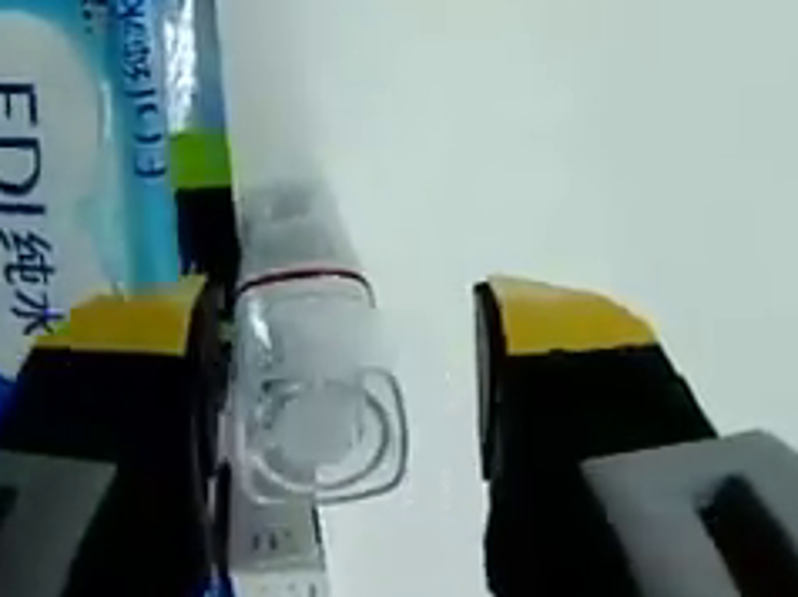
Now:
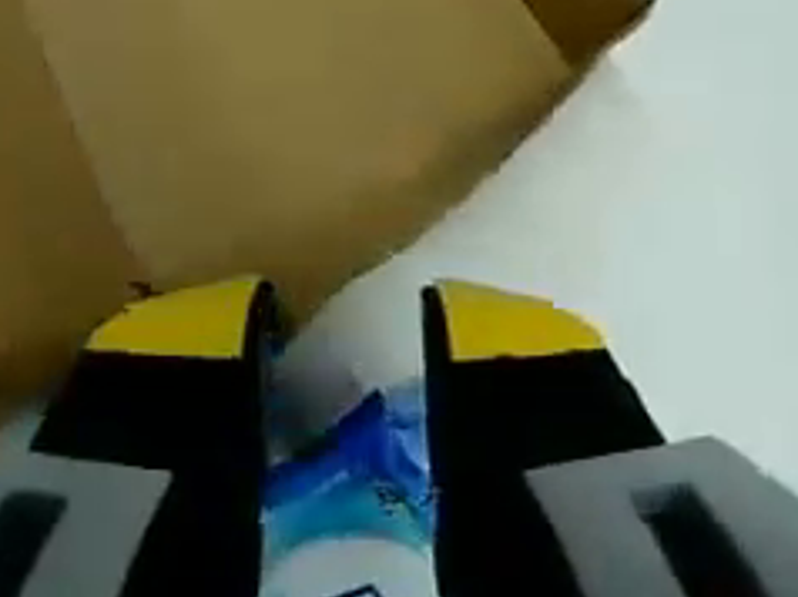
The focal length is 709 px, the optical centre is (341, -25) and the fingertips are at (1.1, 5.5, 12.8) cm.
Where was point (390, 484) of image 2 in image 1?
out of view
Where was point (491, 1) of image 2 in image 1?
out of view
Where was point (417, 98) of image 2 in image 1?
out of view
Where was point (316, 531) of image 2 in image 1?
[6, 0]
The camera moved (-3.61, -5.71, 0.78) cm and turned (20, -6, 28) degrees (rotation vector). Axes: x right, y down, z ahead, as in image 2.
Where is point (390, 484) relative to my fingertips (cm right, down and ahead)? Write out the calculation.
In image 1: out of view, so can't triangulate
Depth ≈ 15.7 cm
Right of the camera ≈ 1.3 cm
Down from the camera ≈ 14.0 cm
From the fingertips = (right, down, depth) - fingertips = (1.3, 14.0, 15.7) - (1.1, 5.5, 12.8) = (0.2, 8.5, 2.9) cm
Between the fingers? no
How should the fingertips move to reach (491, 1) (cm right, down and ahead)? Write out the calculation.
In image 1: out of view, so can't triangulate
Depth ≈ 23.1 cm
Right of the camera = (x - centre x) × depth / focal length = (491 - 341) × 23.1 / 709 = 4.9 cm
Down from the camera = (y - centre y) × depth / focal length = (1 - (-25)) × 23.1 / 709 = 0.8 cm
From the fingertips = (right, down, depth) - fingertips = (4.9, 0.8, 23.1) - (1.1, 5.5, 12.8) = (3.8, -4.7, 10.3) cm
Between the fingers? no
